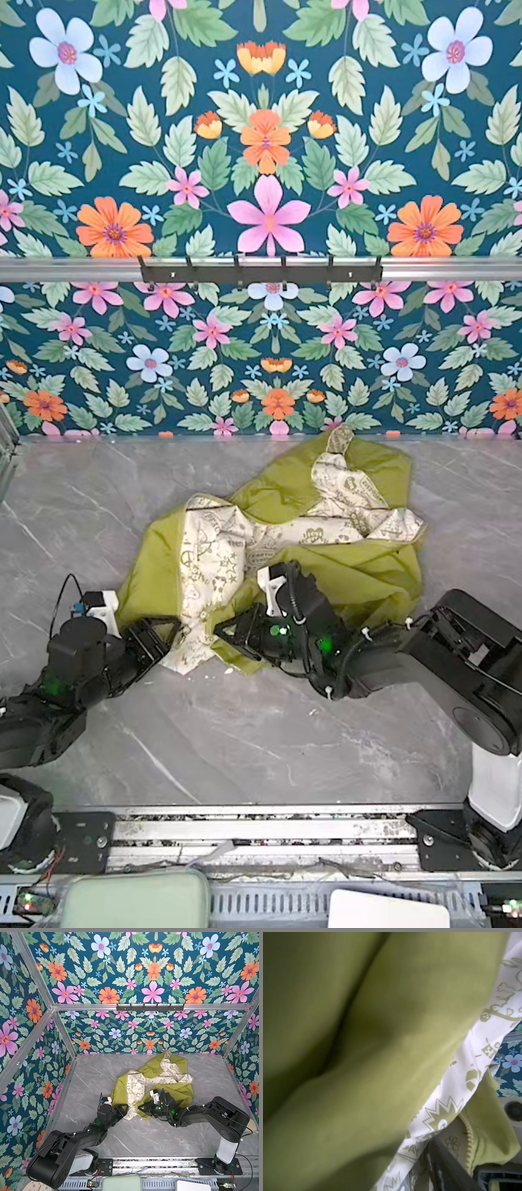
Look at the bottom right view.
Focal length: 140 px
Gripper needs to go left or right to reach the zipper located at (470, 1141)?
That's right.
